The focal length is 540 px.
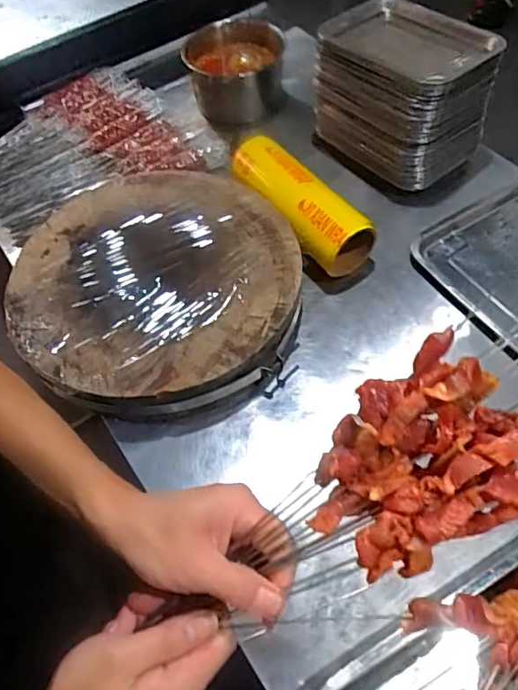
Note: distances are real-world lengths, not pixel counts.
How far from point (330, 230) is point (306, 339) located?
15.2 centimetres

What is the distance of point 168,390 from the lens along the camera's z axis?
0.636 meters

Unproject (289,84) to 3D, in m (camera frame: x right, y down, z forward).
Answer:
(0.061, -0.530, 1.095)

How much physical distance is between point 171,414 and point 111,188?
0.380 metres

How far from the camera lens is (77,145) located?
0.972 metres

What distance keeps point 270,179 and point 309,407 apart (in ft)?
1.177

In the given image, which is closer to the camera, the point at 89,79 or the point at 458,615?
the point at 458,615

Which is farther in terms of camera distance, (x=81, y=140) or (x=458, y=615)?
(x=81, y=140)

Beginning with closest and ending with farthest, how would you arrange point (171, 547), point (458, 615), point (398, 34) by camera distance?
point (458, 615) < point (171, 547) < point (398, 34)

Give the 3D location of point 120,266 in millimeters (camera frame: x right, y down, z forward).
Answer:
(-192, -108, 748)

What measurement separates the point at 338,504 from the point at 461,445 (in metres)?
0.077

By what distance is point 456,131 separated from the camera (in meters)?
0.841

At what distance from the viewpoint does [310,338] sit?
744mm

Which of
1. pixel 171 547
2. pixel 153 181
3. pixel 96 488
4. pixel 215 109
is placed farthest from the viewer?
pixel 215 109

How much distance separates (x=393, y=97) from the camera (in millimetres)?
777

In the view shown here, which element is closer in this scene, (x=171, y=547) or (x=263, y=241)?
(x=171, y=547)

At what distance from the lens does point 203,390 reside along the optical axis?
0.650 meters

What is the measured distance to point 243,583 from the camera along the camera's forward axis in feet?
1.010

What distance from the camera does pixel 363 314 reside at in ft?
2.501

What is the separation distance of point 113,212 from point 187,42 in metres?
0.504

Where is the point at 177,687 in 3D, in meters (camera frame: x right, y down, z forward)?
(-0.046, 0.192, 0.307)

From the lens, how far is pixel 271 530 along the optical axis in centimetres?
32.1

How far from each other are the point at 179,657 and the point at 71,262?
22.67 inches
